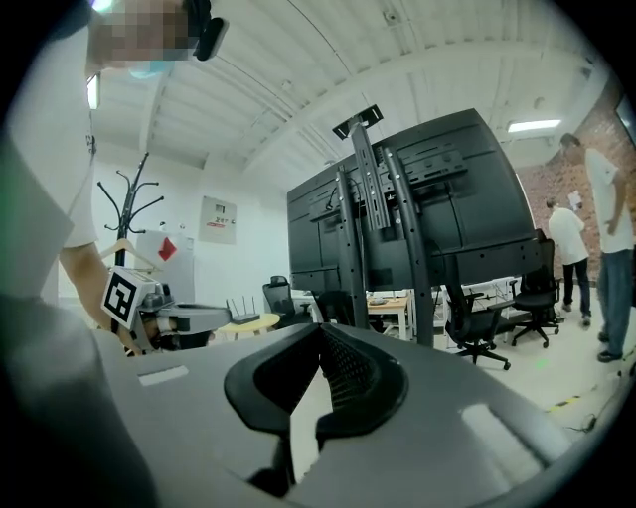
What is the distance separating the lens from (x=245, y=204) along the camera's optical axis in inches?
79.04

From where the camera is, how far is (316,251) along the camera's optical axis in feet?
2.607

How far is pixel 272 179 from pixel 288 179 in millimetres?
296

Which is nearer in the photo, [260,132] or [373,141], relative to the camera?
[260,132]

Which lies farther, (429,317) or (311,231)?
(311,231)

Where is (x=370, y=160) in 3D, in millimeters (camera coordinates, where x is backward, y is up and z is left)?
(-521, 363, -190)

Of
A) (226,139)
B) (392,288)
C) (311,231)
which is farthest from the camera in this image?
(226,139)

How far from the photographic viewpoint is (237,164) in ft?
6.372

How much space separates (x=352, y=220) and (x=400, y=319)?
1.031 meters

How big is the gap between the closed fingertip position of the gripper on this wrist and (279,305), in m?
2.233

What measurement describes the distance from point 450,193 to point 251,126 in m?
2.120

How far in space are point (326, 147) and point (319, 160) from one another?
0.303m

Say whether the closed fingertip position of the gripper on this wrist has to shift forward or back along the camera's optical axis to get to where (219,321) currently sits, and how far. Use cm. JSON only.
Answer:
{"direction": "forward", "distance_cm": 7.2}

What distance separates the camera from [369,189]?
1.718 feet

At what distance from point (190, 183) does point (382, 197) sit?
2.177m

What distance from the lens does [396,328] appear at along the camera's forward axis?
175.5cm

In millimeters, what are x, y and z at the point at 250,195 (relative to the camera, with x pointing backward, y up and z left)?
(-2097, 866, 1084)

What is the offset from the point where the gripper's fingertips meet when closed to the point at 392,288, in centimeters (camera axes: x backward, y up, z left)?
(-40.3, -7.8, -26.2)

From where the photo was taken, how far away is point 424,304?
0.356m

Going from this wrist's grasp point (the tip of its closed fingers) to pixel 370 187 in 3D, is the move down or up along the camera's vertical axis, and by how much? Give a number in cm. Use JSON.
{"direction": "up", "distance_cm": 29.8}

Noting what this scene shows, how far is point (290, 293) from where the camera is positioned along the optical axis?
2.370 m

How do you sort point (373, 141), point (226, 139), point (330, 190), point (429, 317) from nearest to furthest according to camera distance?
point (429, 317) → point (330, 190) → point (226, 139) → point (373, 141)

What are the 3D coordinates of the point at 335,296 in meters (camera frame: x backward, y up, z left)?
(-1.280, -0.384, -0.119)

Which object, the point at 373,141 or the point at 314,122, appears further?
the point at 373,141

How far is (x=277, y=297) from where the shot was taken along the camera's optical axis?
2.167 m

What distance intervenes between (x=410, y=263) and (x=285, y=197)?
3074 millimetres

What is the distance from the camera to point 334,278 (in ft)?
2.273
